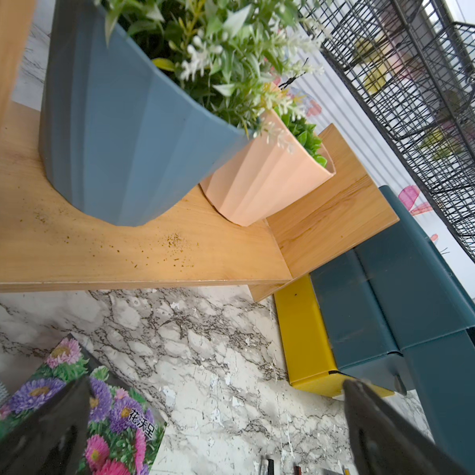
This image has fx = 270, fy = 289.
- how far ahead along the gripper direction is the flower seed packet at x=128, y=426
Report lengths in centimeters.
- About 6.1 cm
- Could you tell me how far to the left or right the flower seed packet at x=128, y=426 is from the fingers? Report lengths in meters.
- Left: 0.067 m
